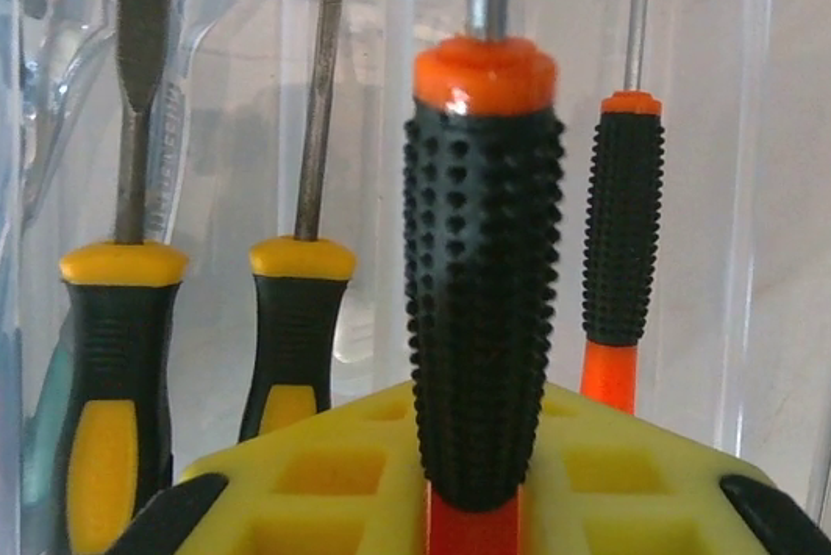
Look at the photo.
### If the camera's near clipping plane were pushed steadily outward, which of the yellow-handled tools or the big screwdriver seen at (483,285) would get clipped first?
The big screwdriver.

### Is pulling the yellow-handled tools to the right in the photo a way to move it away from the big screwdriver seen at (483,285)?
No.

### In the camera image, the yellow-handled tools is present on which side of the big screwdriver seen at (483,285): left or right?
Left.

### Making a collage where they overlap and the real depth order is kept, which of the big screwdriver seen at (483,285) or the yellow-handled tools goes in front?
The big screwdriver.

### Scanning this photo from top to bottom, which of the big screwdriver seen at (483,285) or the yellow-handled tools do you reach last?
The yellow-handled tools.

